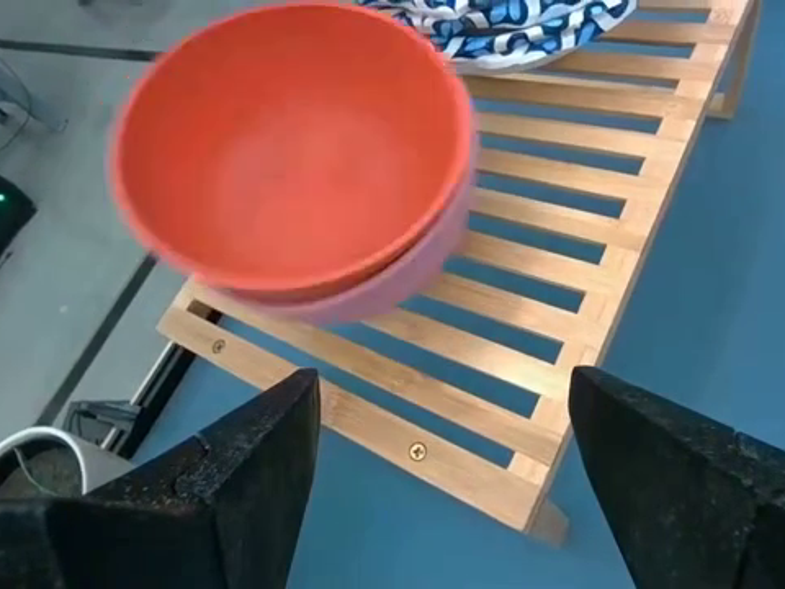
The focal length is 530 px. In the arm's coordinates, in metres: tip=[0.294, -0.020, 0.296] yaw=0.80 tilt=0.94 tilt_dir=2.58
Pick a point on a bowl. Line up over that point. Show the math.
Bowl: at (290, 154)
Where the gripper would land: (511, 514)
Error right in the picture ≈ -0.090 m
Error up in the picture ≈ 0.173 m
Picture right, in the arm's axes = (cos(yaw), sin(yaw)) = (cos(0.80), sin(0.80)) = (0.697, 0.717)
Picture up, in the arm's axes = (-sin(yaw), cos(yaw)) = (-0.717, 0.697)
Move = error right × picture right + error up × picture up = -0.090 × (0.697, 0.717) + 0.173 × (-0.717, 0.697) = (-0.187, 0.056) m
New position = tip + move = (0.294, -0.020) + (-0.187, 0.056) = (0.107, 0.036) m
Distance to move = √((-0.187)² + 0.056²) = 0.195 m
Lined up before the move (within 0.02 m)? 0.195 ≥ 0.02, so no
